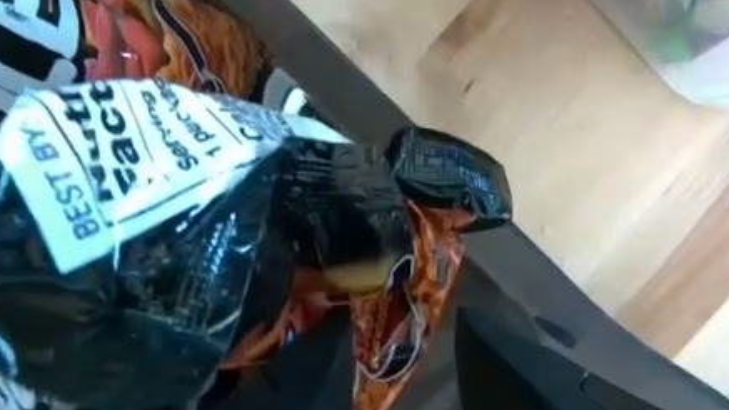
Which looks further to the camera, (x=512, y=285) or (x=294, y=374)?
(x=512, y=285)

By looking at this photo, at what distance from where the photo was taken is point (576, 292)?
174 mm

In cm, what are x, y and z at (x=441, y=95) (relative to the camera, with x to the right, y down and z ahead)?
(2.3, -3.3, 16.6)

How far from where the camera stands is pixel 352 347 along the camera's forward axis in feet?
0.29

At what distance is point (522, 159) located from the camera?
0.17 metres

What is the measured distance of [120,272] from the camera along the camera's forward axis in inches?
2.72

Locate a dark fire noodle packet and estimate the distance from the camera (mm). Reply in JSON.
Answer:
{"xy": [132, 249], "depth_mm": 70}

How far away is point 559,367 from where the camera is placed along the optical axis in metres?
0.08

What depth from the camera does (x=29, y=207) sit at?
6.4 cm

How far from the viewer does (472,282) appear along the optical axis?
0.555 feet

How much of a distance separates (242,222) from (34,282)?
0.091 ft

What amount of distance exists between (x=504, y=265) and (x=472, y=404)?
84mm

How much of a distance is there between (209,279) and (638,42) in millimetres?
154

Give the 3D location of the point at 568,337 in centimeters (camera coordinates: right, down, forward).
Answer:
(6.6, 4.3, 17.5)

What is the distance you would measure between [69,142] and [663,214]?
0.17 meters

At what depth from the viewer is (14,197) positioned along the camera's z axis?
6.4 centimetres

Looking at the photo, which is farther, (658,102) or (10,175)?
(658,102)

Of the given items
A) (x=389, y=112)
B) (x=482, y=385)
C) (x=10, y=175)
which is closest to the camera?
(x=10, y=175)
